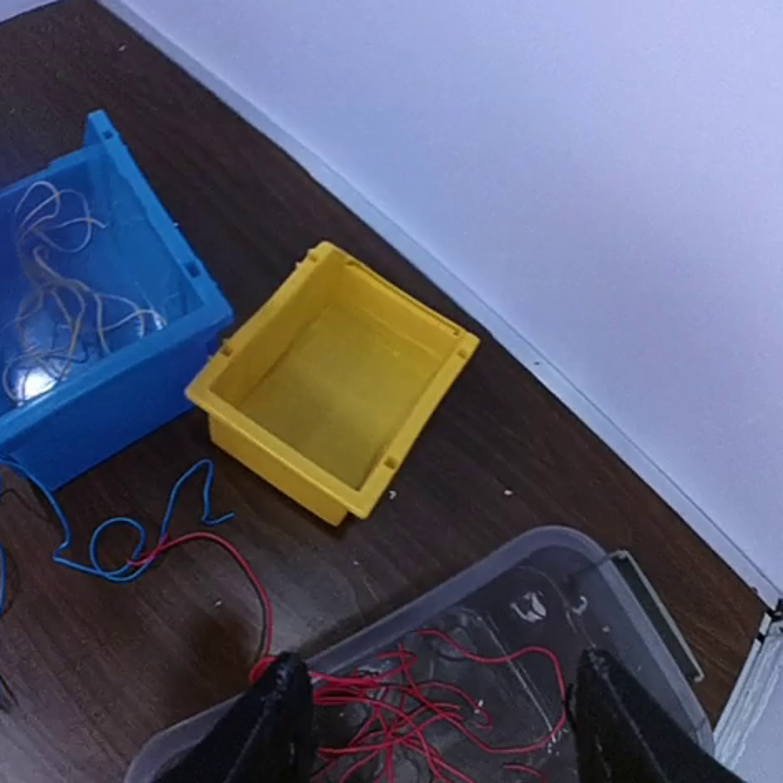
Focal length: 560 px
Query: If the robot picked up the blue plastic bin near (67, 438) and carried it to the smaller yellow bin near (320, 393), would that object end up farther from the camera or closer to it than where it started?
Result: Farther.
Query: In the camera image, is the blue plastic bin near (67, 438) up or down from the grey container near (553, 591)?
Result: Up.
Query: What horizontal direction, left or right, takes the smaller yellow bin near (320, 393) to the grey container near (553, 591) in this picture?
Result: Right.
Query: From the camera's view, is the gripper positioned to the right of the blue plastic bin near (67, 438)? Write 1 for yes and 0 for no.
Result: 1
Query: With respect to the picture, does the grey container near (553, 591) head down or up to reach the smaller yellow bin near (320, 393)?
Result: Up.
